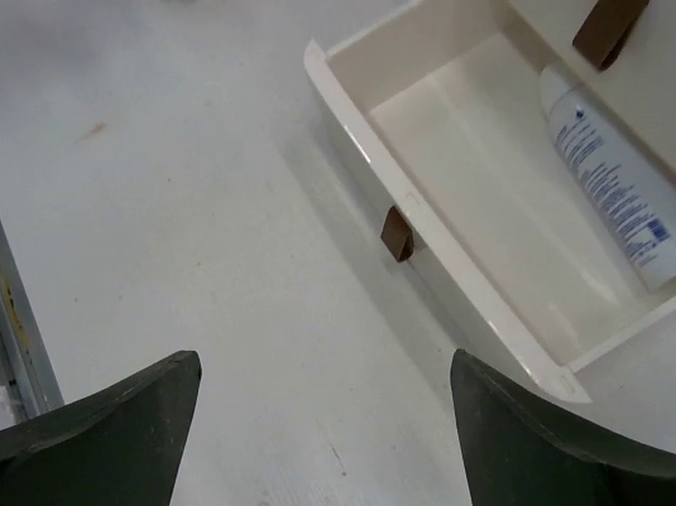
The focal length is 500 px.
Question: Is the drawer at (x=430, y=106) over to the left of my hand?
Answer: Nope.

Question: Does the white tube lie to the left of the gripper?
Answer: Nope.

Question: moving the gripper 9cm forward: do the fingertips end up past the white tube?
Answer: Nope.

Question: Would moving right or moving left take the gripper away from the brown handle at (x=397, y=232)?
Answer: Left.

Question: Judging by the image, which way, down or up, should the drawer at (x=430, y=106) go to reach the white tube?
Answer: Down.

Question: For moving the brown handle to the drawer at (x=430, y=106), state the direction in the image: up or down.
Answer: Up.

